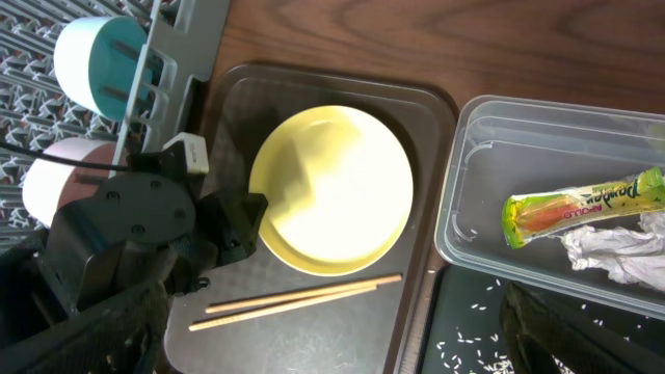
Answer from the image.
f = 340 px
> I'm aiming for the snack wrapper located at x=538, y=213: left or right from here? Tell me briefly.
That's right.
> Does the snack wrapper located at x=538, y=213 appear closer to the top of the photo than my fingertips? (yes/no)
Yes.
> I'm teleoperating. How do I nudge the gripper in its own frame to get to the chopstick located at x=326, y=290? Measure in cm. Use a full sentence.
Move the gripper 0.5 centimeters left, 19.4 centimeters down and 22.5 centimeters forward.
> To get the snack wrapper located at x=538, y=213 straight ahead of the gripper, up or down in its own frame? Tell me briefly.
It's down.
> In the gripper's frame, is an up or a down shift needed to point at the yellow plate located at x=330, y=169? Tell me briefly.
Move the gripper down.
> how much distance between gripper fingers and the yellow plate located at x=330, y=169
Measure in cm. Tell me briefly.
I'd put it at 30.0 centimeters.
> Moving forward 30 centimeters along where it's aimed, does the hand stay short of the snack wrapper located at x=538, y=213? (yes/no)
no
